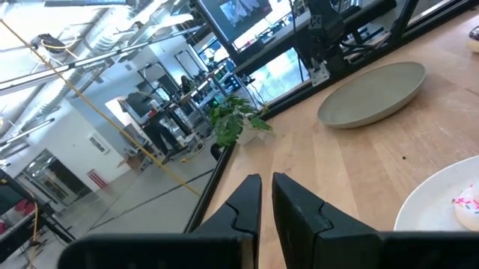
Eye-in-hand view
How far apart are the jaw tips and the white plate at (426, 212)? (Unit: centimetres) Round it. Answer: About 21 cm.
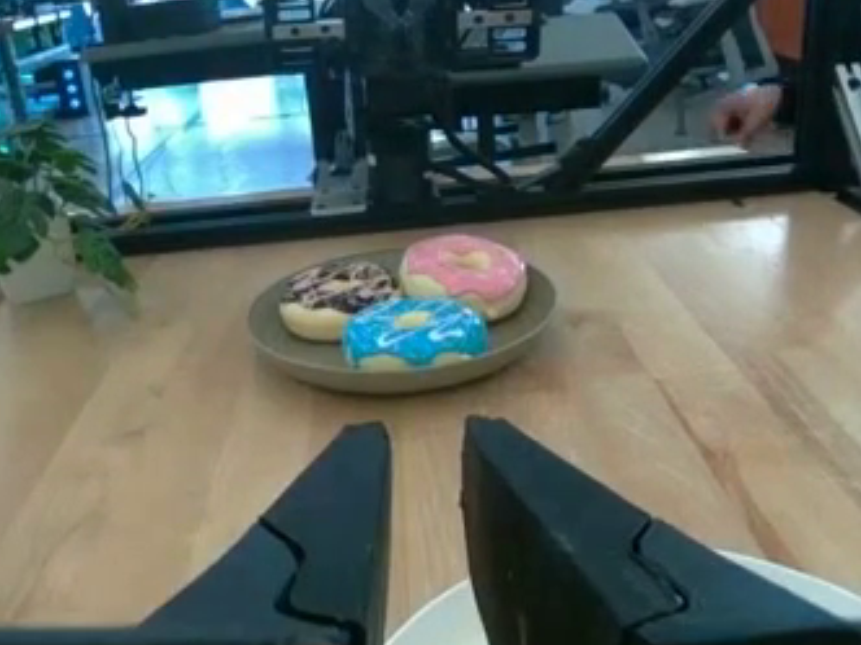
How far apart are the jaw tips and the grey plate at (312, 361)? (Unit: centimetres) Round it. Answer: About 38 cm.
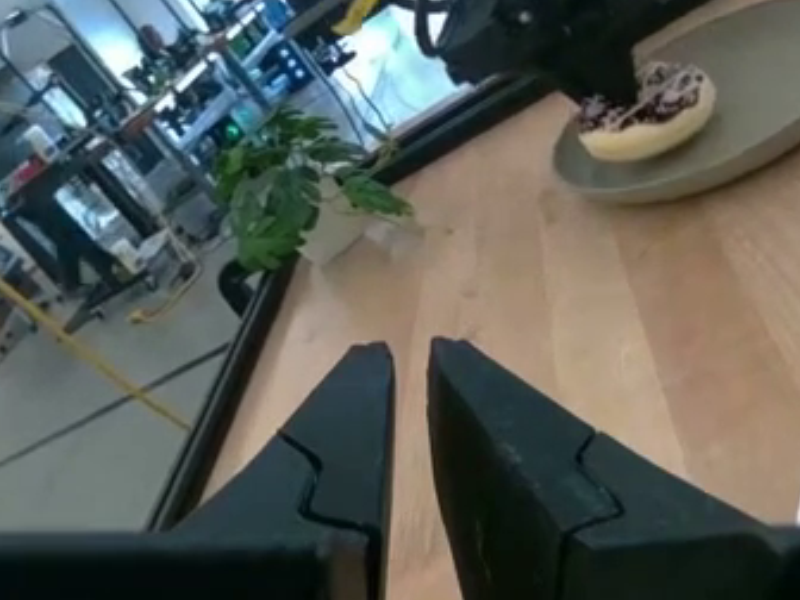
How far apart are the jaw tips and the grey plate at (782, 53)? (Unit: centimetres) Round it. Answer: About 45 cm.
